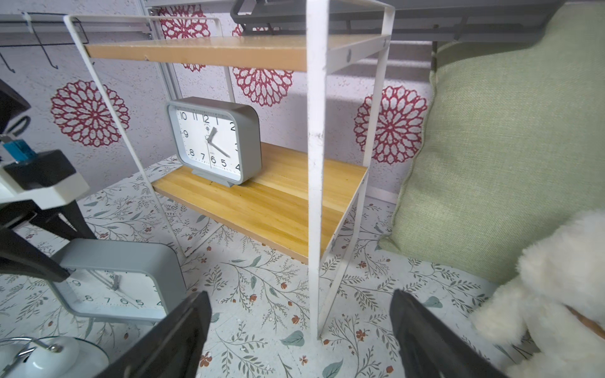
From the end effector fingertips to the grey clock near (215, 128) it is 0.268 m.
